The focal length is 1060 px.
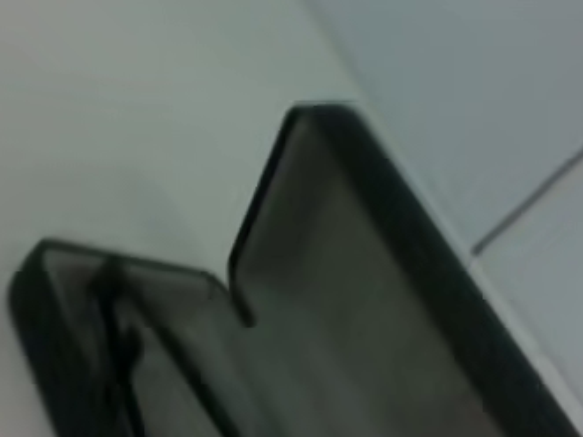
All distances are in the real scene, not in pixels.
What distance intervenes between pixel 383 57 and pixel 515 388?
332 mm

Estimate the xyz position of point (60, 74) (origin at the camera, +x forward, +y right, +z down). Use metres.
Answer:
(0.325, -0.070, -0.044)

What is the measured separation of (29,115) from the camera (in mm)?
298

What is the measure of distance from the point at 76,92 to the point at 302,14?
0.232 meters

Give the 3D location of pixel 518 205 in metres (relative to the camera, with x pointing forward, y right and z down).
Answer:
(0.474, 0.100, -0.006)

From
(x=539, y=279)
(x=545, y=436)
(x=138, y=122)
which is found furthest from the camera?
(x=539, y=279)

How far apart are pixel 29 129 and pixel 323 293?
100mm

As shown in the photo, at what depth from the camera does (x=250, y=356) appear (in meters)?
0.273

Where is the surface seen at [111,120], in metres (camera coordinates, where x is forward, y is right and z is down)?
(0.328, -0.055, -0.030)

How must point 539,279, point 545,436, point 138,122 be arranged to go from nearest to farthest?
point 545,436 < point 138,122 < point 539,279

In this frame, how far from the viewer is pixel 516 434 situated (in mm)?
202

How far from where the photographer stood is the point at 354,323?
23.9 cm

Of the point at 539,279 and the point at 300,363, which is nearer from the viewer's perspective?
the point at 300,363

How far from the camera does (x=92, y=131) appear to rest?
31.6 cm

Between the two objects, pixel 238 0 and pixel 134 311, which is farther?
pixel 238 0

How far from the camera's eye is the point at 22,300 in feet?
0.768

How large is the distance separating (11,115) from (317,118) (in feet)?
0.321

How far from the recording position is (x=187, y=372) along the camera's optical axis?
25.7 centimetres

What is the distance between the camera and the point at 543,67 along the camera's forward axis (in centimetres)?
47.0

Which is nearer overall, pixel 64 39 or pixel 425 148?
pixel 64 39

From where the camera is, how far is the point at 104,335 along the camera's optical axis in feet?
0.771

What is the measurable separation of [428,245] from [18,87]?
0.141 metres
